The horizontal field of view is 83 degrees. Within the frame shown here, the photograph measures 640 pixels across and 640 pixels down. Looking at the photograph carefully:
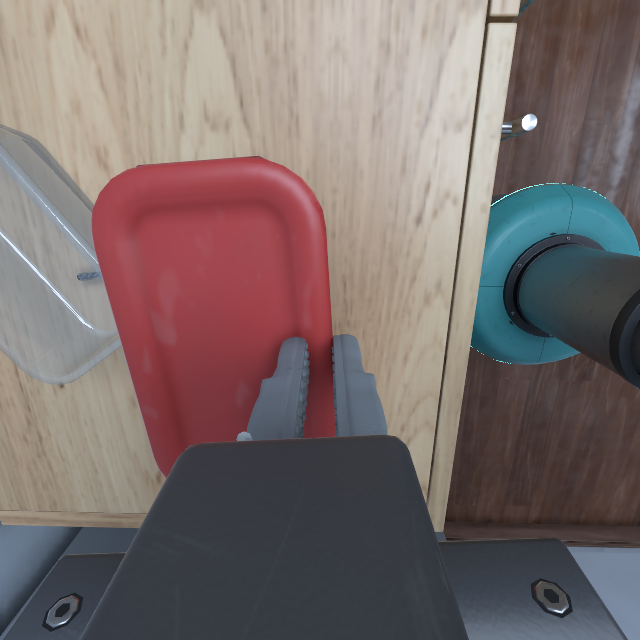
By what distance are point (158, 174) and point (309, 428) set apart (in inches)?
5.19

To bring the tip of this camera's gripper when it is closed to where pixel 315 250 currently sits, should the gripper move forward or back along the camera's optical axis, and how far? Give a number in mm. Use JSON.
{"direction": "back", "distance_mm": 20}

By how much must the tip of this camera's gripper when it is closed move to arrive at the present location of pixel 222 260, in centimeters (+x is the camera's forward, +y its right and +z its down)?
(-1.4, -4.2, -4.0)

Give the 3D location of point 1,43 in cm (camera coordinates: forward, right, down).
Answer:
(22.2, -19.7, -17.1)

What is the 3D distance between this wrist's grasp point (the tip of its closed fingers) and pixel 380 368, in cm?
12.8

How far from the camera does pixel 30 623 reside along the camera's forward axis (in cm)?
4.9

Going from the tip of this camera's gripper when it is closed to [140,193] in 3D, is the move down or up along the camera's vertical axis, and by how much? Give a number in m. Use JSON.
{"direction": "up", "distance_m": 0.065}

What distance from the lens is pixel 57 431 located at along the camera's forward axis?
1.014 feet

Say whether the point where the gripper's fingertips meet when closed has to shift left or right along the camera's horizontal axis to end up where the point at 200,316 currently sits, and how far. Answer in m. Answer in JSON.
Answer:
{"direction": "left", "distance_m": 0.054}

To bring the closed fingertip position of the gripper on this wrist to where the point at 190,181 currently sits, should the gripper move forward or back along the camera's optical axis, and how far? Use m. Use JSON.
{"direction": "back", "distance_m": 0.029}

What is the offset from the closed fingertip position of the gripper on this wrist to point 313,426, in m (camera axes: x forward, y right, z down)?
(0.010, -0.004, 0.038)

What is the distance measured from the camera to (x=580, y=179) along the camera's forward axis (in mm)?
975

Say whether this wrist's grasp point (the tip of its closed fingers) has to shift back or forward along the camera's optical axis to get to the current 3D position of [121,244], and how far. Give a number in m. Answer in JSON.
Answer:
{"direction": "back", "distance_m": 0.019}

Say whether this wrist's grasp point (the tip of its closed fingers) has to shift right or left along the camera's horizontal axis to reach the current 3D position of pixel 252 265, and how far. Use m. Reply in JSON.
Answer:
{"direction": "left", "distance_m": 0.029}

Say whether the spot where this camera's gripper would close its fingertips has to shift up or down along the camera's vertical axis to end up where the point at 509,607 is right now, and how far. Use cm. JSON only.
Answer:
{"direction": "down", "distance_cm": 2.3}

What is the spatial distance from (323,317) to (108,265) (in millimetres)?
93

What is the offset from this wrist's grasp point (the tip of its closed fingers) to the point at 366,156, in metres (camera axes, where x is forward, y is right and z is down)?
(0.069, 0.030, -0.123)

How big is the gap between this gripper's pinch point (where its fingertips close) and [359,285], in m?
0.108

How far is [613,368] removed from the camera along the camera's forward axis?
1.510 feet

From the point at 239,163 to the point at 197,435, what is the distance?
13.3 centimetres
